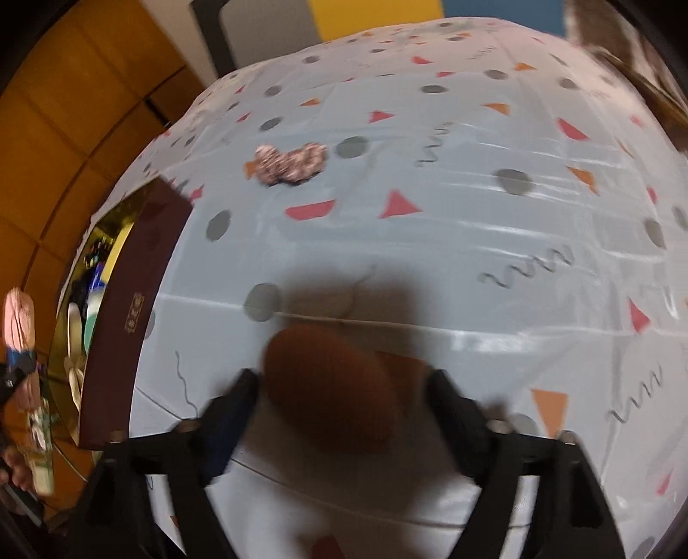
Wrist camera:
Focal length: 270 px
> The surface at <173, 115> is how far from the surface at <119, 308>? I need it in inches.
53.1 inches.
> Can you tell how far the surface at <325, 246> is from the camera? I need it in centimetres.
16.4 centimetres.
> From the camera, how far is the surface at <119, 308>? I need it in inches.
6.1 inches.
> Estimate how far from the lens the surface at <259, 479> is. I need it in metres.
0.116 metres.
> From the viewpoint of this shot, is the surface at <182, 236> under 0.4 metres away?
Yes.
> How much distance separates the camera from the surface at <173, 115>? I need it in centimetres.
87.3 centimetres.
